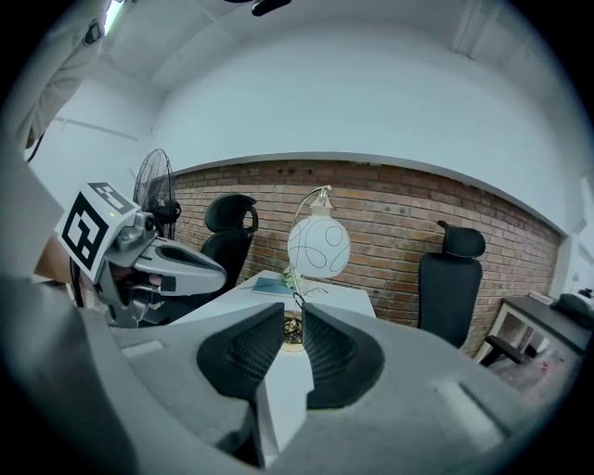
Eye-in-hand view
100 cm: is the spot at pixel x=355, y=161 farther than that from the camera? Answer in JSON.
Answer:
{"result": false}
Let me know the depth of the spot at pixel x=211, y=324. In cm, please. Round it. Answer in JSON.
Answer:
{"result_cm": 6}
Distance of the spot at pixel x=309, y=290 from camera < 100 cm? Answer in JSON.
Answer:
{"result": true}
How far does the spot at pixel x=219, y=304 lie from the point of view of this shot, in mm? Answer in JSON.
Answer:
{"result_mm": 446}
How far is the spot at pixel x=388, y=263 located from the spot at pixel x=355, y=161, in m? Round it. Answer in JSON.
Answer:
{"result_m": 0.59}
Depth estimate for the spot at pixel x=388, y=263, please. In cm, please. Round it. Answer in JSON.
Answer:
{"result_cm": 68}
